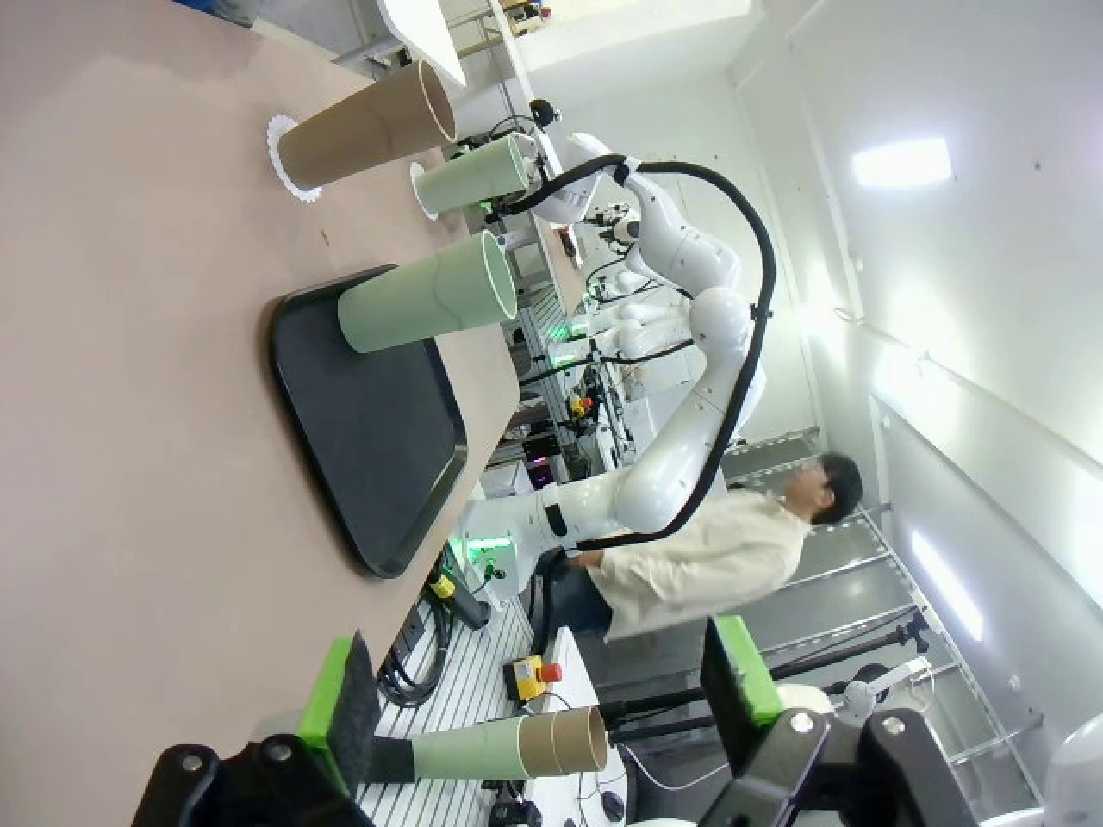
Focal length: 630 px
Which side of centre, right or left, is the only one the part of the white coaster near column 281, row 124 is present in?

left

What sign is the white coaster near column 281, row 124's horizontal offset from centre if rightward counts as positive, negative or positive?

negative

